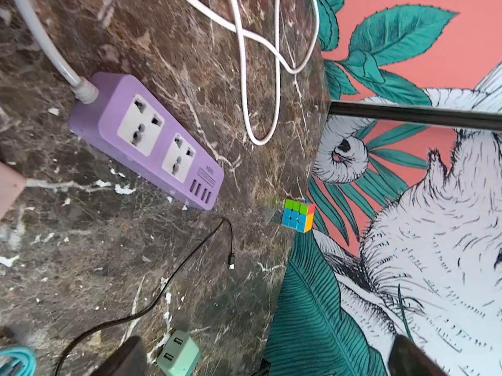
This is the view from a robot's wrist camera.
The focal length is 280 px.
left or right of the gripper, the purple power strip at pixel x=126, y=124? Left.
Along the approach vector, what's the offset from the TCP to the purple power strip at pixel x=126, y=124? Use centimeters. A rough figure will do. 14 cm.
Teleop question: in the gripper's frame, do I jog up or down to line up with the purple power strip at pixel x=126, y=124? Up.
